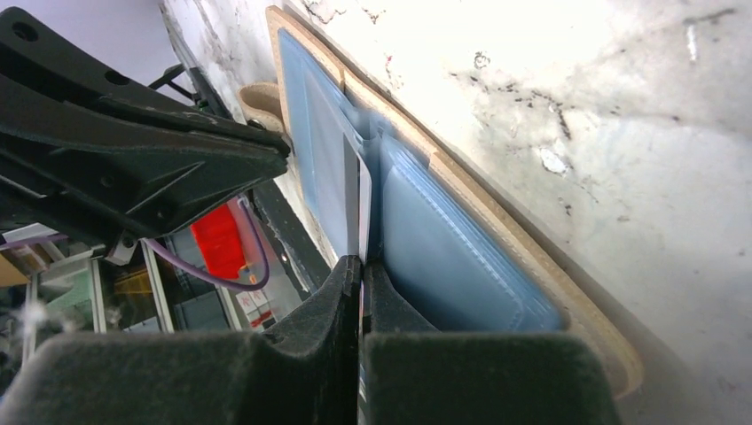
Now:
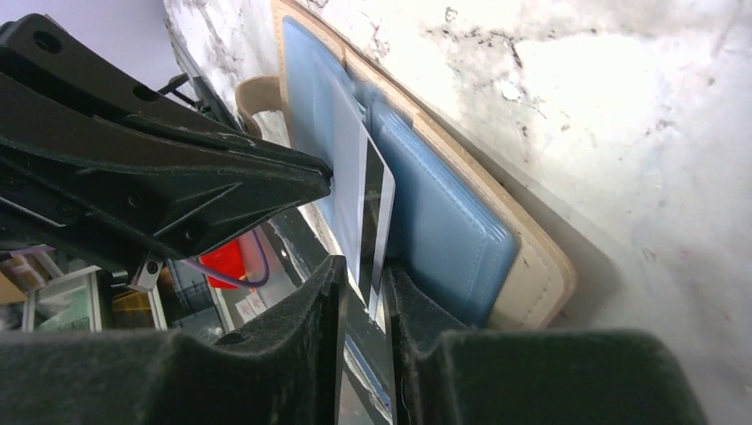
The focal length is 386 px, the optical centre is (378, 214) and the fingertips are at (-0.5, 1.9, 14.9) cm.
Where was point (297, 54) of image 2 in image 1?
[291, 69]
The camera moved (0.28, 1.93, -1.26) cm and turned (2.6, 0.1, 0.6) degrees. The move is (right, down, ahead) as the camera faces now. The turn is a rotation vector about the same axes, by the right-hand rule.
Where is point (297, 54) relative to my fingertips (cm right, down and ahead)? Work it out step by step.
In image 1: (291, 69)
Lens distortion: small
Without the rotation = (291, 69) rotated by (-2.6, -0.1, -0.6) degrees = (290, 90)
Disparity in y = 90 − 54 = 36 px
Pixels from centre = 90 − 214 = -124 px
Depth = (focal length × move down − pixels from centre × move ahead) ÷ disparity = (386 × 1.93 − (-124) × (-1.26)) ÷ 36 = (744.98 − 156.24) ÷ 36 = 588.74 ÷ 36 = 16.4 cm
Right of the camera = (x − centre x) × depth ÷ focal length = (297 − 378) × 16.4 ÷ 386 = -3.4 cm
Down from the camera = (y − centre y) × depth ÷ focal length = (54 − 214) × 16.4 ÷ 386 = -6.8 cm
Offset = (right, down, depth) − fingertips = (-3.4, -6.8, 16.4) − (-0.5, 1.9, 14.9) = (-2.9, -8.7, 1.5) cm
Would the fingertips close on that exact spot? no
